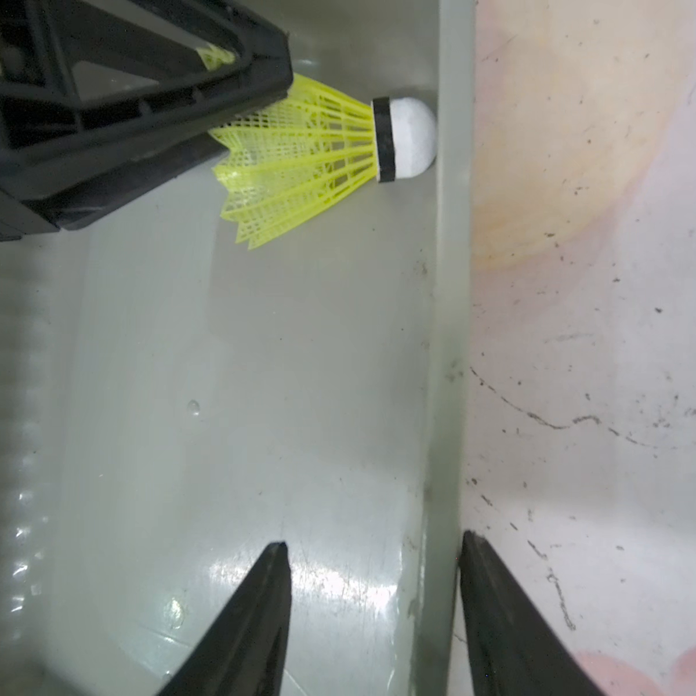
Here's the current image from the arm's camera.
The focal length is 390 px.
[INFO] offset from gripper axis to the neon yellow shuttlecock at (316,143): 2 centimeters left / 8 centimeters up
